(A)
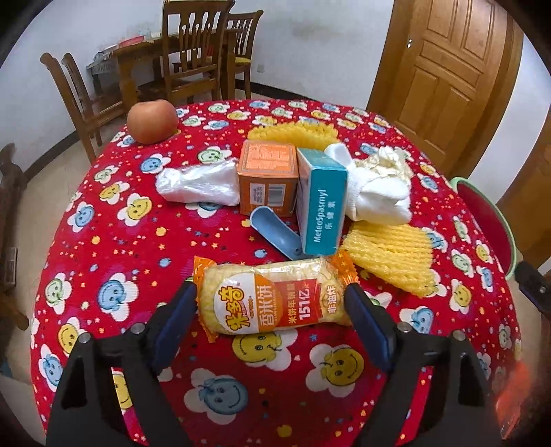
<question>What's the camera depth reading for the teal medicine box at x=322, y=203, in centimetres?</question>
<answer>roughly 10.1 cm</answer>
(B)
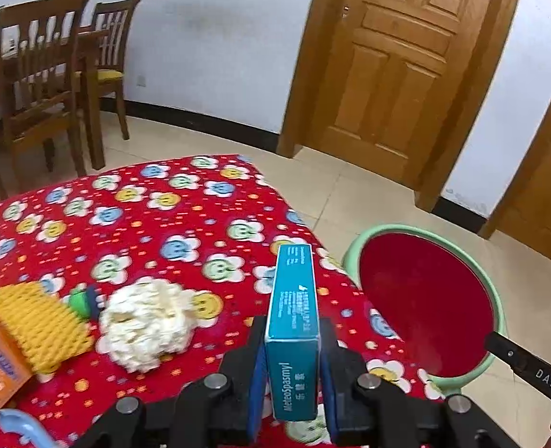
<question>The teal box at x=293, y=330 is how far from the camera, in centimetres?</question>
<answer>roughly 9.3 cm</answer>
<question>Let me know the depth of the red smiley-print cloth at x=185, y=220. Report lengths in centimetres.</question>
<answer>roughly 31.7 cm</answer>
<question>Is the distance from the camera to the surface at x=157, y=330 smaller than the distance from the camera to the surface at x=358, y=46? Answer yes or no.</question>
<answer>yes</answer>
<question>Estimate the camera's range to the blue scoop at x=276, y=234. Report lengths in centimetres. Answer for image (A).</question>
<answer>roughly 15.0 cm</answer>
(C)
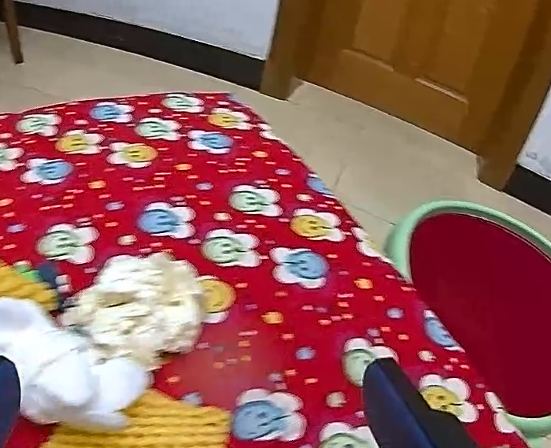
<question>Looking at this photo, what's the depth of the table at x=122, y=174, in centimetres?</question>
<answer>roughly 36.7 cm</answer>
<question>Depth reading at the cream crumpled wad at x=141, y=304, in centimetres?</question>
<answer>roughly 22.3 cm</answer>
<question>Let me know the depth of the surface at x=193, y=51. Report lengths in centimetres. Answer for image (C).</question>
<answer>roughly 179.6 cm</answer>
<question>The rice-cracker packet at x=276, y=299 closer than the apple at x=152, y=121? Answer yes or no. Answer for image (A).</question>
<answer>yes</answer>
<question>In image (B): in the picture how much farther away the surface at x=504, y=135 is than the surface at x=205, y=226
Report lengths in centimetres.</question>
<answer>roughly 83.6 cm</answer>
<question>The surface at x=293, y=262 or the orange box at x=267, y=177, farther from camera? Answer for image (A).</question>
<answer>the orange box at x=267, y=177</answer>
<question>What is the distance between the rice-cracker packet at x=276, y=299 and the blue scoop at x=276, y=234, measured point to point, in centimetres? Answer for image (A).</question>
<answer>roughly 5.5 cm</answer>
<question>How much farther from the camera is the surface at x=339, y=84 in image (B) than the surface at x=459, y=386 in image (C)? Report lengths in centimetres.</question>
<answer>132.3 cm</answer>
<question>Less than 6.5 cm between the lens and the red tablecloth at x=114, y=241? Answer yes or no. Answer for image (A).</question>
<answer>no</answer>
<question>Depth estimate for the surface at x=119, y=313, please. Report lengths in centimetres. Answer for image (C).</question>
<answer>roughly 21.9 cm</answer>
